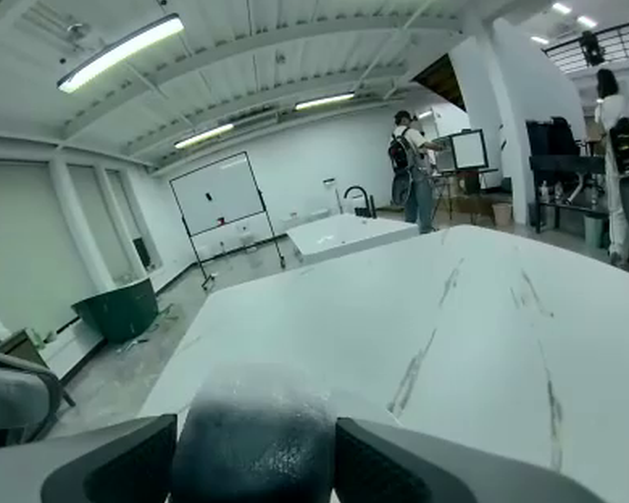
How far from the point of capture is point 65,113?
193.0 centimetres

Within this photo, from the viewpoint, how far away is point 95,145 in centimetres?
284.6

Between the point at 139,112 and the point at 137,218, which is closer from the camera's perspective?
the point at 139,112

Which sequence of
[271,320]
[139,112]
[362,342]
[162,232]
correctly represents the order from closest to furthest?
[362,342]
[271,320]
[139,112]
[162,232]

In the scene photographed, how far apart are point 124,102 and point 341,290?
3.547m

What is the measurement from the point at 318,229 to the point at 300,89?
3.273 m

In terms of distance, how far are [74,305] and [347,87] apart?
19.114 feet

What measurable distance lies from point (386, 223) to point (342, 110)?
15.040 ft

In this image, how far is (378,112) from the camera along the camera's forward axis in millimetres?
5597

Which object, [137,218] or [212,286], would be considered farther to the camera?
[137,218]

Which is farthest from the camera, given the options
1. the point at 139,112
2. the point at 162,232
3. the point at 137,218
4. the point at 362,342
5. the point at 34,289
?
the point at 162,232

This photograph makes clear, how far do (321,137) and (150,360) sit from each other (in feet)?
17.807

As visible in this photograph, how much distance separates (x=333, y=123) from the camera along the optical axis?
547.7 centimetres

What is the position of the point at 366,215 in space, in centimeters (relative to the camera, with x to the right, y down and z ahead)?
(48.4, -33.8, 232.1)

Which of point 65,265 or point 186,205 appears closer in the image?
point 65,265

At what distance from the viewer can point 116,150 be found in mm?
3447

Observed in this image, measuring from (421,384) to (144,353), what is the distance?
8.424ft

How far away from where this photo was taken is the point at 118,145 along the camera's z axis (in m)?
3.503

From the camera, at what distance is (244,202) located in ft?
11.533

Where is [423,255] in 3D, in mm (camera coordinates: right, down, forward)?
(226, 3, 508)

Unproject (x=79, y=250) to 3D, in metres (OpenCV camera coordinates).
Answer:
(-3.142, -0.170, 2.399)

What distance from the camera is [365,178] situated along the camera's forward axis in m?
5.819

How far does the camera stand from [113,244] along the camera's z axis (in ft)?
10.526
